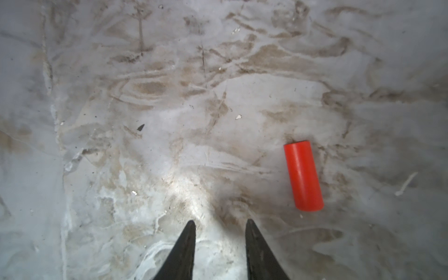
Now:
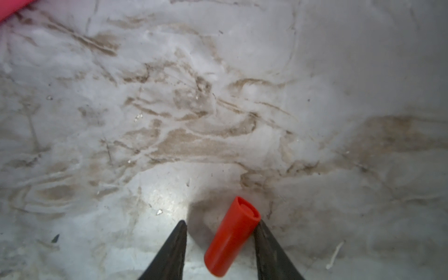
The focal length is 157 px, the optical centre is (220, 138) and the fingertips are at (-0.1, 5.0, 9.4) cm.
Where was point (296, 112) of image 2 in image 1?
[389, 42]
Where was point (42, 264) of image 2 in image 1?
[124, 148]
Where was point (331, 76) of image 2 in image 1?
[431, 12]
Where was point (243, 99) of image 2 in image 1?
[338, 25]
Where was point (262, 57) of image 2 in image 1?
out of view
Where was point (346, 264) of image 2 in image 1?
[417, 194]
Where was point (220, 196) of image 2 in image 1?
[299, 110]
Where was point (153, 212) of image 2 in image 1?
[232, 116]
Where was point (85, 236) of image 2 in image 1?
[167, 129]
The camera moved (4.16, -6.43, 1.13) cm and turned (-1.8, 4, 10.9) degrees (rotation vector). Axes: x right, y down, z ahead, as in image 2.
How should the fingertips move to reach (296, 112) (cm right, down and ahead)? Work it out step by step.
Match in image 1: (389, 42)
Lens distortion: small
Without the rotation = (389, 42) rotated by (1.8, -4, -10.9) degrees = (350, 13)
Disparity in y = 13 - 112 = -99 px
Pixels from centre = 13 - 138 = -125 px
Depth = (focal length * move down - pixels from centre * move ahead) / disparity = (157 * (-6.43) - (-125) * 1.13) / (-99) = (-1009.51 - (-141.25)) / (-99) = -868.26 / (-99) = 8.8 cm
Right of the camera = (x - centre x) * depth / focal length = (296 - 220) * 8.8 / 157 = 4.3 cm
Down from the camera = (y - centre y) * depth / focal length = (112 - 138) * 8.8 / 157 = -1.5 cm
Offset = (right, down, depth) - fingertips = (4.3, -1.5, 8.8) - (-0.1, 5.0, 9.4) = (4.4, -6.5, -0.6) cm
Is that point where the fingertips would close? no
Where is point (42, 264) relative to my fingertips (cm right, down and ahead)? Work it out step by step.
Match in image 1: (124, 148)
Lens distortion: small
Without the rotation = (124, 148) rotated by (1.8, -4, -10.9) degrees = (112, 163)
Disparity in y = 163 - 264 = -101 px
Pixels from centre = 163 - 138 = 25 px
Depth = (focal length * move down - pixels from centre * move ahead) / disparity = (157 * (-6.43) - 25 * 1.13) / (-101) = (-1009.51 - 28.25) / (-101) = -1037.76 / (-101) = 10.3 cm
Right of the camera: about -11.7 cm
Down from the camera: about 7.7 cm
Offset = (right, down, depth) - fingertips = (-11.7, 7.7, 10.3) - (-0.1, 5.0, 9.4) = (-11.6, 2.7, 0.9) cm
Is that point where the fingertips would close? no
